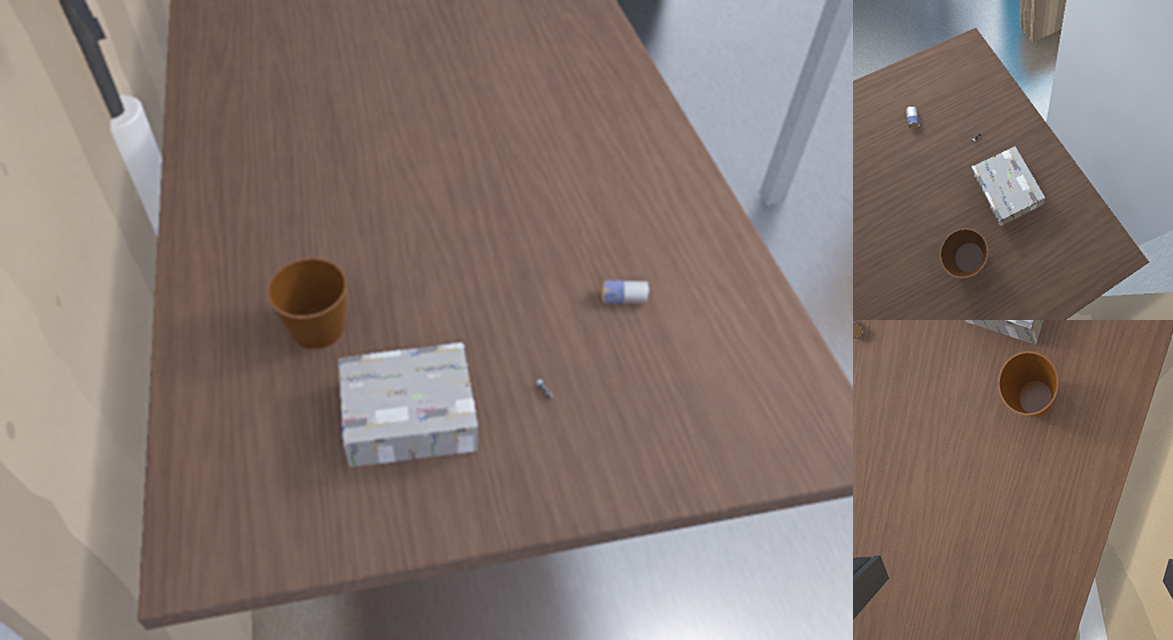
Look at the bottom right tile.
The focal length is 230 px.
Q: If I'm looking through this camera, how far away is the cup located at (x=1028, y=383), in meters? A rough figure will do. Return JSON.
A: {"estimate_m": 0.41}
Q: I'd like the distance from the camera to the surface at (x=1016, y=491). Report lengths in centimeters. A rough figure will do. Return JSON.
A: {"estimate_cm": 44}
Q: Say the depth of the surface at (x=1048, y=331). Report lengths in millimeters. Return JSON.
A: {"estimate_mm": 402}
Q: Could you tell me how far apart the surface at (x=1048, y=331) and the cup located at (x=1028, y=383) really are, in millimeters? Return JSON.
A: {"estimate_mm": 95}
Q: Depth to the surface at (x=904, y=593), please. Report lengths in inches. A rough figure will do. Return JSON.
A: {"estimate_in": 20}
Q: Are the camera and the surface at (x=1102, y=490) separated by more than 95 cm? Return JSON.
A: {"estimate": false}
